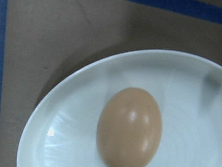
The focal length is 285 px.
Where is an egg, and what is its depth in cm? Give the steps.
Location: (129, 130)
Edges: (97, 131), (161, 131)
Span in pixels = 161 − 97 = 64 px
Physical span ≈ 4.8 cm
Distance = focal length × physical span / span in pixels = 285 × 4.8 / 64 = 21.4 cm
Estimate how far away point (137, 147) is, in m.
0.22
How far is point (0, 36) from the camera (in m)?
0.18
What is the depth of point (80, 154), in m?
0.22
